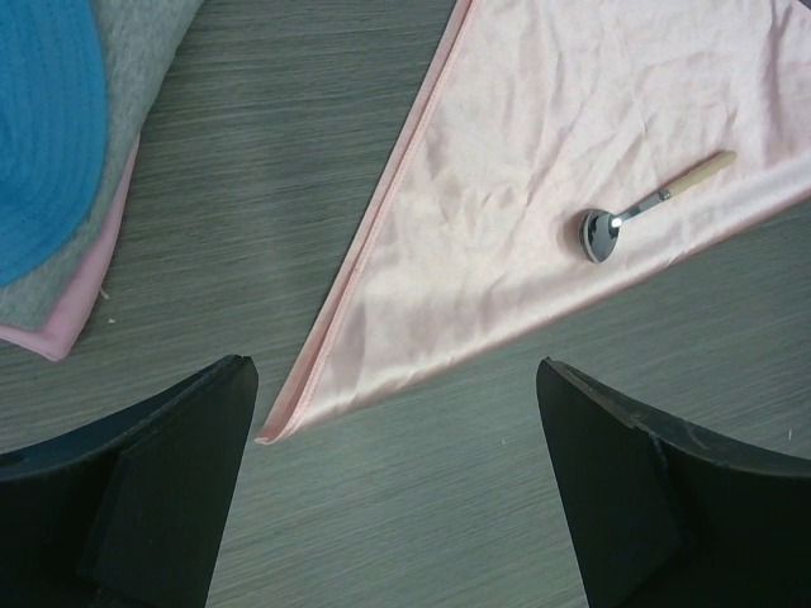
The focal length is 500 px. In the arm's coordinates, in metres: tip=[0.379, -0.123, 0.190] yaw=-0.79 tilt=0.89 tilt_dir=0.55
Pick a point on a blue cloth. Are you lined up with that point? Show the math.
Blue cloth: pixel (52, 60)
Going straight down, the gripper lands at: (323, 330)
Offset right in the picture ≈ -0.129 m
Offset up in the picture ≈ 0.129 m
Picture right, in the arm's axes = (cos(yaw), sin(yaw)) = (cos(-0.79), sin(-0.79)) = (0.704, -0.710)
Picture up, in the arm's axes = (-sin(yaw), cos(yaw)) = (0.710, 0.704)
Move = offset right × picture right + offset up × picture up = -0.129 × (0.704, -0.710) + 0.129 × (0.710, 0.704) = (0.001, 0.182) m
Target = tip + move = (0.379, -0.123) + (0.001, 0.182) = (0.380, 0.059) m
Distance to move = √(0.001² + 0.182²) = 0.182 m
Lined up (within 0.02 m)? 0.182 ≥ 0.02, so no
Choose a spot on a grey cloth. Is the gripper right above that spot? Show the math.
Grey cloth: pixel (142, 32)
Going straight down, the gripper lands at: (323, 330)
Offset right in the picture ≈ -0.093 m
Offset up in the picture ≈ 0.149 m
Picture right, in the arm's axes = (cos(yaw), sin(yaw)) = (cos(-0.79), sin(-0.79)) = (0.704, -0.710)
Picture up, in the arm's axes = (-sin(yaw), cos(yaw)) = (0.710, 0.704)
Move = offset right × picture right + offset up × picture up = -0.093 × (0.704, -0.710) + 0.149 × (0.710, 0.704) = (0.040, 0.171) m
Target = tip + move = (0.379, -0.123) + (0.040, 0.171) = (0.419, 0.048) m
Distance to move = √(0.040² + 0.171²) = 0.176 m
Lined up (within 0.02 m)? 0.176 ≥ 0.02, so no
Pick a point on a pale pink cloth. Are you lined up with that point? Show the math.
Pale pink cloth: pixel (555, 110)
Going straight down, the gripper lands at: (323, 330)
Offset right in the picture ≈ 0.165 m
Offset up in the picture ≈ 0.154 m
Picture right, in the arm's axes = (cos(yaw), sin(yaw)) = (cos(-0.79), sin(-0.79)) = (0.704, -0.710)
Picture up, in the arm's axes = (-sin(yaw), cos(yaw)) = (0.710, 0.704)
Move = offset right × picture right + offset up × picture up = 0.165 × (0.704, -0.710) + 0.154 × (0.710, 0.704) = (0.225, -0.009) m
Target = tip + move = (0.379, -0.123) + (0.225, -0.009) = (0.604, -0.132) m
Distance to move = √(0.225² + (-0.009)²) = 0.225 m
Lined up (within 0.02 m)? 0.225 ≥ 0.02, so no
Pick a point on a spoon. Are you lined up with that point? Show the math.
Spoon: pixel (601, 224)
Going straight down, the gripper lands at: (323, 330)
Offset right in the picture ≈ 0.203 m
Offset up in the picture ≈ 0.074 m
Picture right, in the arm's axes = (cos(yaw), sin(yaw)) = (cos(-0.79), sin(-0.79)) = (0.704, -0.710)
Picture up, in the arm's axes = (-sin(yaw), cos(yaw)) = (0.710, 0.704)
Move = offset right × picture right + offset up × picture up = 0.203 × (0.704, -0.710) + 0.074 × (0.710, 0.704) = (0.195, -0.092) m
Target = tip + move = (0.379, -0.123) + (0.195, -0.092) = (0.574, -0.215) m
Distance to move = √(0.195² + (-0.092)²) = 0.216 m
Lined up (within 0.02 m)? 0.216 ≥ 0.02, so no
